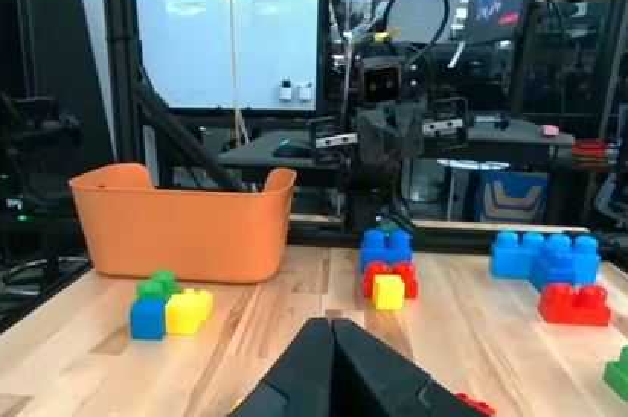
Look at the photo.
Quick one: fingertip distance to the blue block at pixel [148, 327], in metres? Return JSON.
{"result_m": 0.402}

